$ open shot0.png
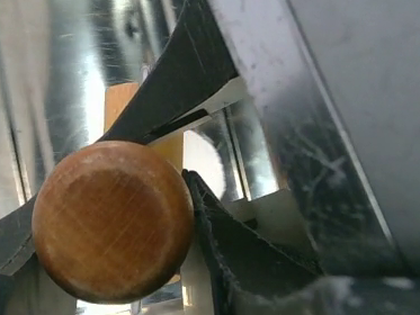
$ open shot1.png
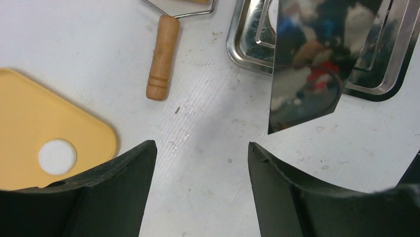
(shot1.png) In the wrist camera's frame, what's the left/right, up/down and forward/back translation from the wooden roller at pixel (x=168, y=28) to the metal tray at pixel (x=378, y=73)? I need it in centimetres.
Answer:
Right by 30.4 centimeters, then down by 5.5 centimeters, then forward by 2.6 centimeters
